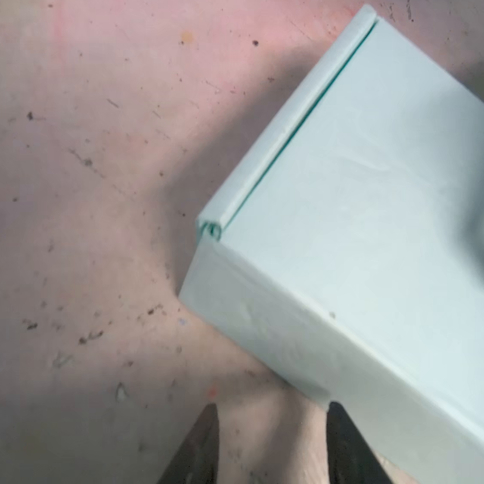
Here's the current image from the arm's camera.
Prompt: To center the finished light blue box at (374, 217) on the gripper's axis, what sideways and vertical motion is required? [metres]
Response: 0.032m to the right; 0.057m up.

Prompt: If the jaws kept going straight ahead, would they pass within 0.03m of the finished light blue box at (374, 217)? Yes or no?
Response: No.

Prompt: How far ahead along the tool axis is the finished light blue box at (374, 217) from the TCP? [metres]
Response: About 0.019m.

